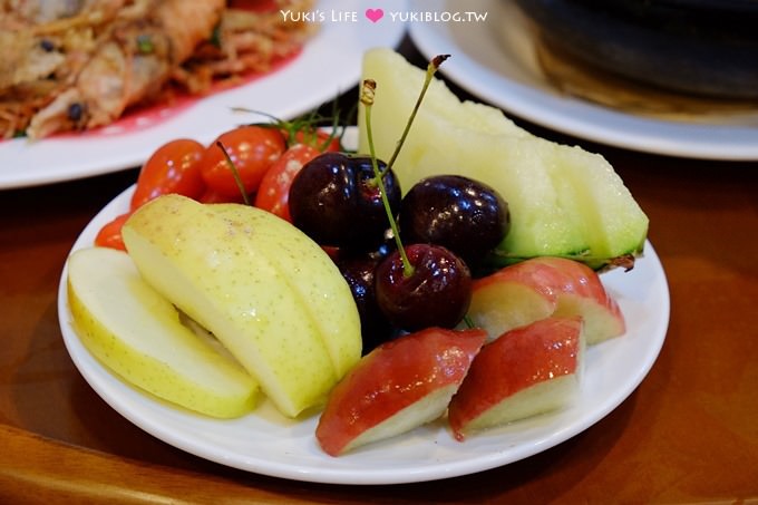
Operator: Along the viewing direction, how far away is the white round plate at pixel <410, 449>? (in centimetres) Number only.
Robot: 30.1
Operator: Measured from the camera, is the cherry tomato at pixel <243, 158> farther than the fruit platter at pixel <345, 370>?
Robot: Yes.
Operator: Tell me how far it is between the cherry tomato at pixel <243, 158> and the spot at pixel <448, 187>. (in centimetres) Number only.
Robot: 8.4
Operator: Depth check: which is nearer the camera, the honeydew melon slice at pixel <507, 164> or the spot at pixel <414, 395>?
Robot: spot at pixel <414, 395>
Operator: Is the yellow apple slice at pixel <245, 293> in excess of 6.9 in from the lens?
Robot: Yes.
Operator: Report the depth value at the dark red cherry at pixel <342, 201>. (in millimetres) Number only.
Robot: 324
